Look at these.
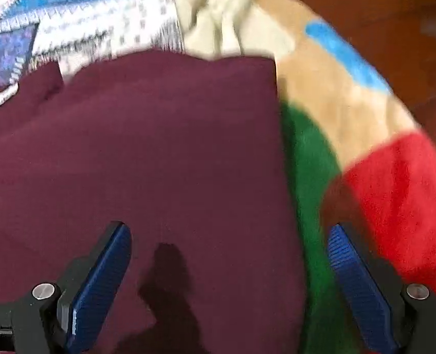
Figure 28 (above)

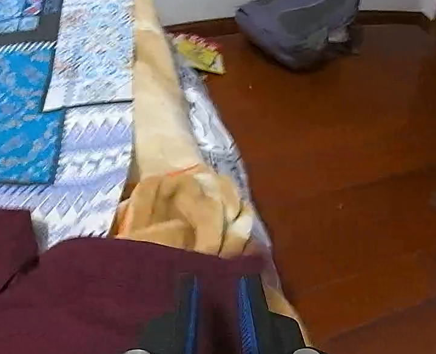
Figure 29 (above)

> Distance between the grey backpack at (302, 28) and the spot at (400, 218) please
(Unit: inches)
28.1 inches
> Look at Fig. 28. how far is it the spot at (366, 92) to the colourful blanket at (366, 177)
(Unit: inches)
3.2 inches
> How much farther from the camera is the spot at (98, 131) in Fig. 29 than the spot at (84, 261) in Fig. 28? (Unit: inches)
12.8 inches
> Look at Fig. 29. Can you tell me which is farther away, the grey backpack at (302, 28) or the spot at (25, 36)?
The grey backpack at (302, 28)
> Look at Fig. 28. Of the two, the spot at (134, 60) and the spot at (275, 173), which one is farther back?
The spot at (134, 60)
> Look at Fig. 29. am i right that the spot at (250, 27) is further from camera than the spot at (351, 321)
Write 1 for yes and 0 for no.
1
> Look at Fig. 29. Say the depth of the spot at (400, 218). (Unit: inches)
36.4 inches
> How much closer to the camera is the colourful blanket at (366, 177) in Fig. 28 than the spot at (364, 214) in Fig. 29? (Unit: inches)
30.1 inches
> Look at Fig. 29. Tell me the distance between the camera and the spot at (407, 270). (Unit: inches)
32.6 inches
